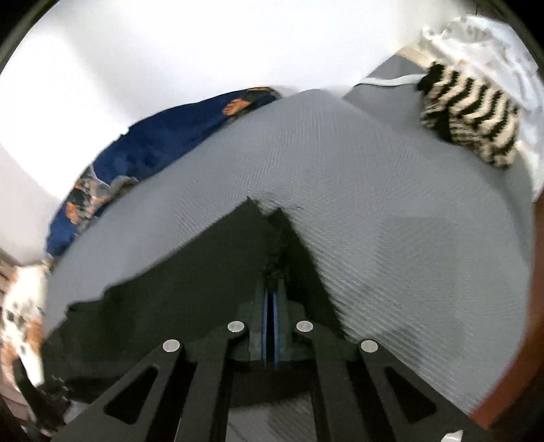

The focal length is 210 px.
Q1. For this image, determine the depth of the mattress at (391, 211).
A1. 19.8cm.

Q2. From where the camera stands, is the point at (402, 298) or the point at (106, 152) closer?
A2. The point at (402, 298).

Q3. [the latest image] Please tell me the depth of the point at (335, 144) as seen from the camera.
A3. 27.3cm.

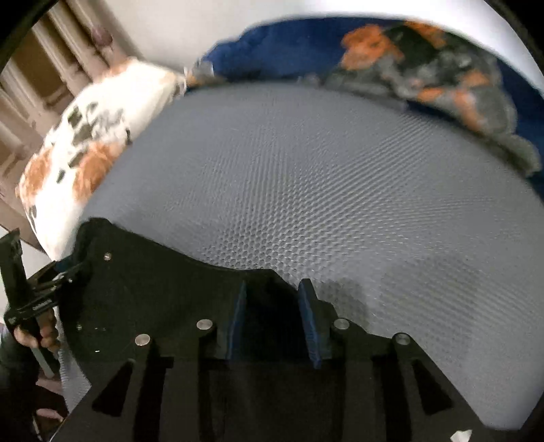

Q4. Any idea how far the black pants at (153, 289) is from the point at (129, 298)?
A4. 4.1cm.

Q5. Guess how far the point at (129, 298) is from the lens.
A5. 17.2cm.

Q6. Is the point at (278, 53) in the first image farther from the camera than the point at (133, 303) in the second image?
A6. Yes.

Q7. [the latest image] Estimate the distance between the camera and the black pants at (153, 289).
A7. 16.7cm.

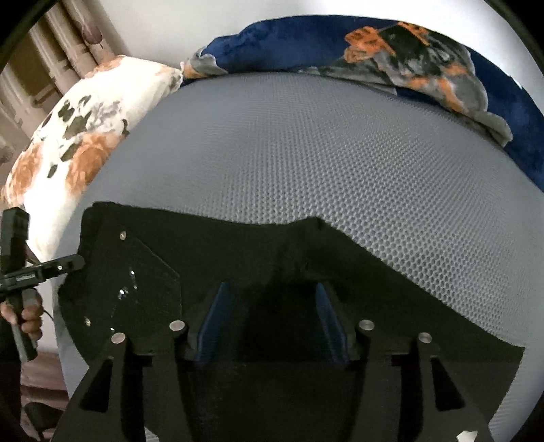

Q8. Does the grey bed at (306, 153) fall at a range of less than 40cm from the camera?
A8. Yes.

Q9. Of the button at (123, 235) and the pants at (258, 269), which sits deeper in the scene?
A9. The button.

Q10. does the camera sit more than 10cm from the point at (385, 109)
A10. Yes.

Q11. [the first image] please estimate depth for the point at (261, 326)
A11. 8.2cm.

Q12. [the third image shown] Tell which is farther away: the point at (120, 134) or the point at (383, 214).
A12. The point at (120, 134).

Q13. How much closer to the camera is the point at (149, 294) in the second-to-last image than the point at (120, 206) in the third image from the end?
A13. 24.7cm.

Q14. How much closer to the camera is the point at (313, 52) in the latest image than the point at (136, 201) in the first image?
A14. 15.6cm.

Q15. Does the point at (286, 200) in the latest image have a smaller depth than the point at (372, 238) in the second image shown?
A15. No.

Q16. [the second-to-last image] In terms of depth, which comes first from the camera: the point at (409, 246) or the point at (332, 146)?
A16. The point at (409, 246).

